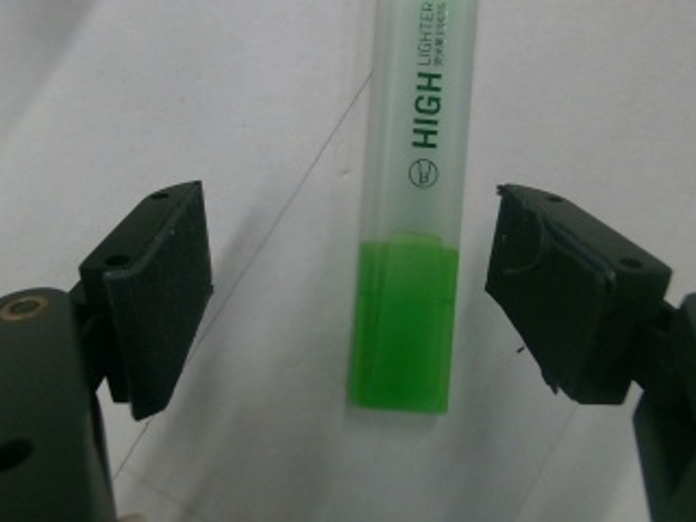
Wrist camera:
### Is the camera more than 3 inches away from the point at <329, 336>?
yes

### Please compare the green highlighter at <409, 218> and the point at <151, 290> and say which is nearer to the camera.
the point at <151, 290>

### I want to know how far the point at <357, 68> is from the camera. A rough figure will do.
~5 inches

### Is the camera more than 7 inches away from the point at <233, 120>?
no

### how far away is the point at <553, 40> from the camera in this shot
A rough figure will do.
~5 inches

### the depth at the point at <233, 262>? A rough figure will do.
~5 inches

